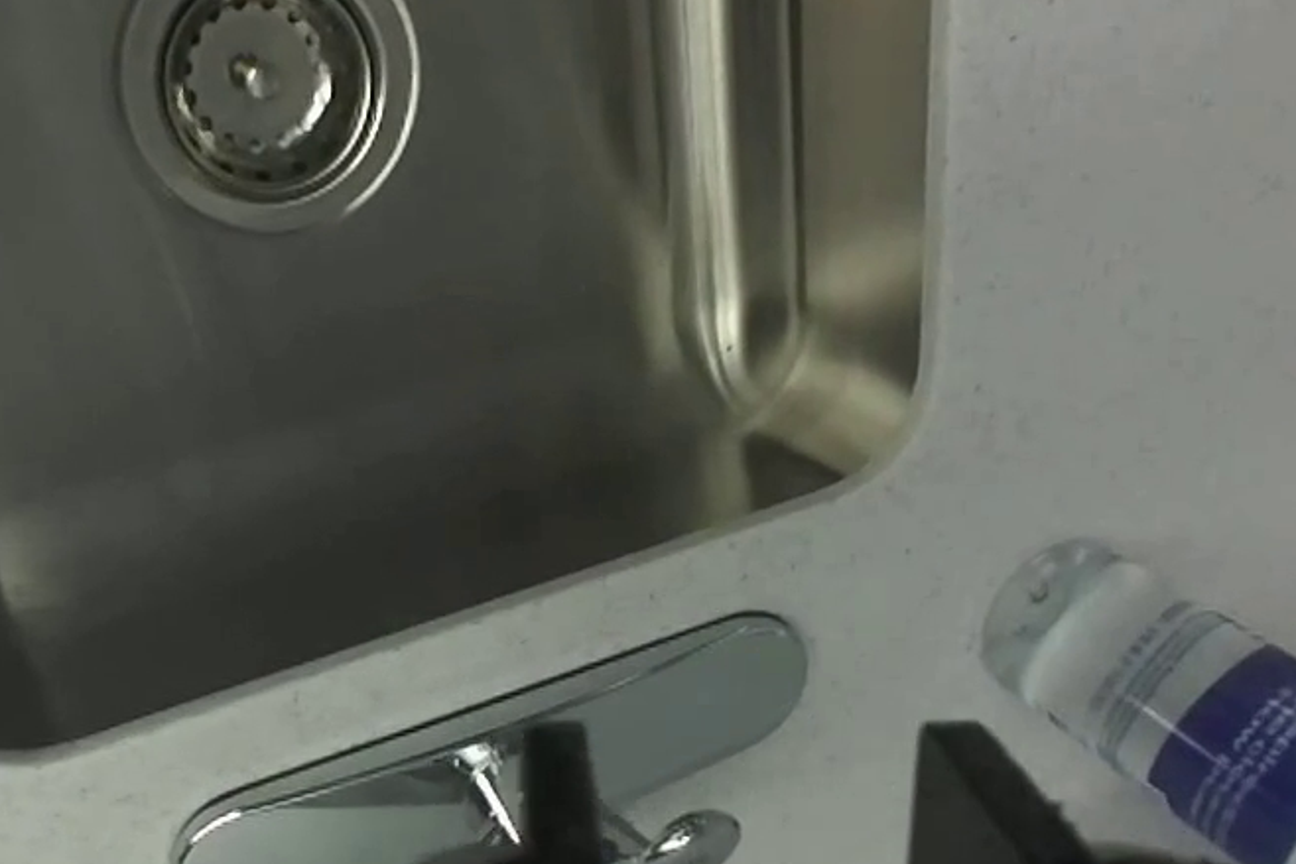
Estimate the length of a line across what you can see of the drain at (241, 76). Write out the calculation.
Real size: about 11.6 cm
Endpoints: (121, 76), (416, 76)
Apparent size = 416 - 121 = 295 px
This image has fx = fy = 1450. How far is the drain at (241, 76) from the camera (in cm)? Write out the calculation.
Distance from the camera = focal length * real size / apparent size = 1450 * 11.6 / 295 = 57.0 cm
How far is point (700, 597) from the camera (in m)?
0.551
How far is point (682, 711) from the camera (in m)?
0.561
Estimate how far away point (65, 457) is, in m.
0.590
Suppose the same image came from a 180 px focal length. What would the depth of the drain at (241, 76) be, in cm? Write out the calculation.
Distance from the camera = focal length * real size / apparent size = 180 * 11.6 / 295 = 7.1 cm
